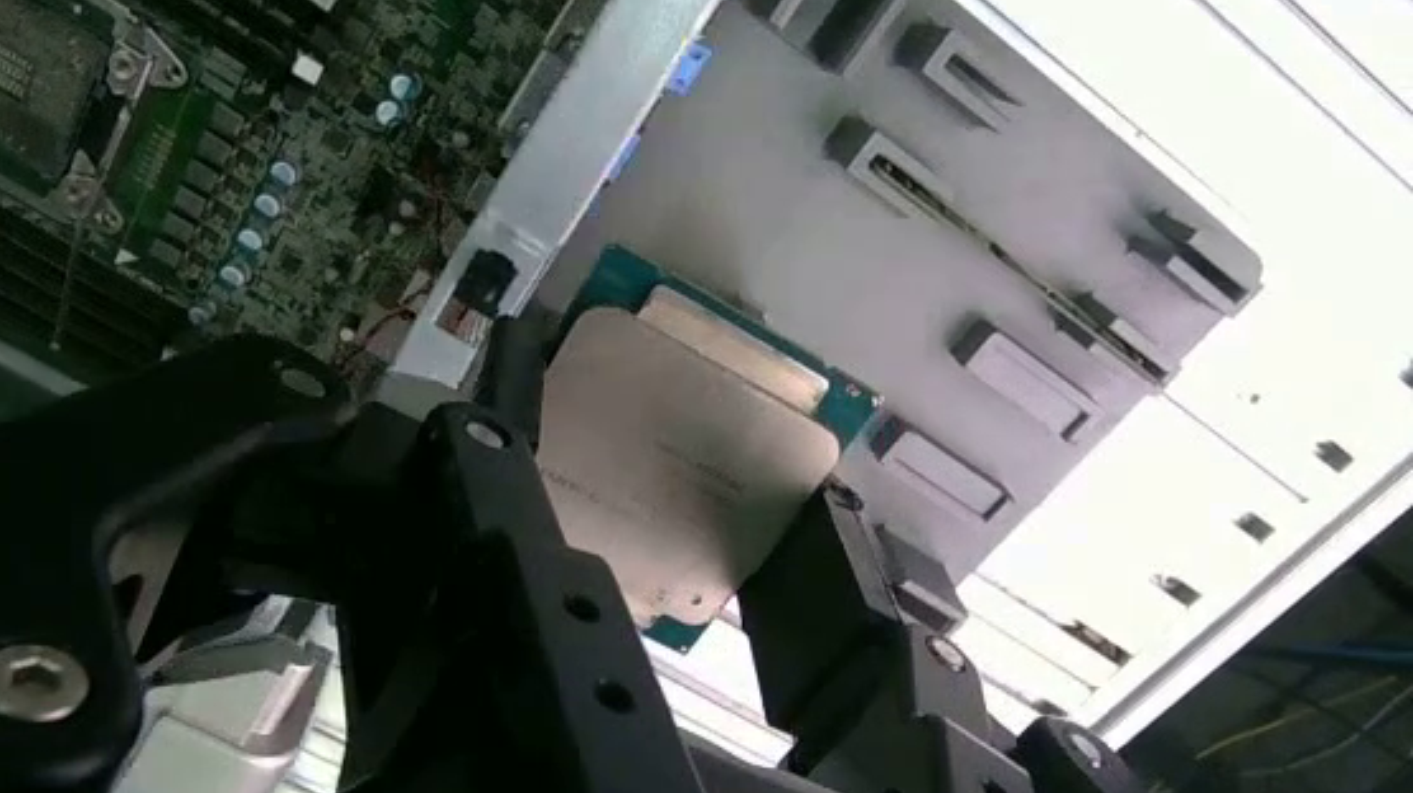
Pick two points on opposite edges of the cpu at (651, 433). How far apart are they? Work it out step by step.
True size ≈ 4.2 cm
Edges: (552, 357), (781, 534)
Apparent size = √((781 − 552)² + (534 − 357)²) = 289 px
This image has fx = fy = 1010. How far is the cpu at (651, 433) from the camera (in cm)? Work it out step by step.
Distance = focal length × true size ÷ apparent size = 1010 × 4.2 ÷ 289 = 14.7 cm
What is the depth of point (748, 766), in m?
0.089
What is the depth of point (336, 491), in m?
0.103
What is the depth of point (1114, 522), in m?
0.418
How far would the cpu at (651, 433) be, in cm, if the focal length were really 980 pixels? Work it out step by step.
Distance = focal length × true size ÷ apparent size = 980 × 4.2 ÷ 289 = 14.2 cm
